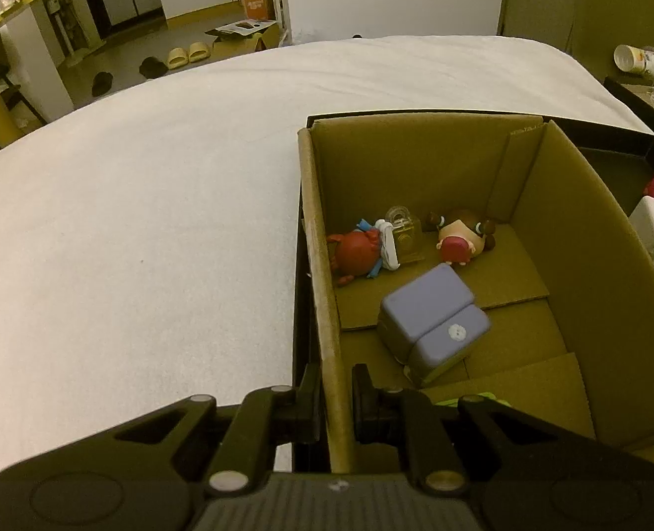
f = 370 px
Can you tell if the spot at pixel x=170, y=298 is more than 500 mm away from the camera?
nope
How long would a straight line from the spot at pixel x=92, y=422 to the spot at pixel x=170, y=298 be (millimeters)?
Straight line: 108 mm.
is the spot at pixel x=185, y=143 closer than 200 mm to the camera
nope
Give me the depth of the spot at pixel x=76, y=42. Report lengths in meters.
That's 2.071 m.
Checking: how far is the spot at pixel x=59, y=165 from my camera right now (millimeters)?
Somewhere near 393 mm.
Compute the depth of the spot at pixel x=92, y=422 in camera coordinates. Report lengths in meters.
It's 0.199 m away.
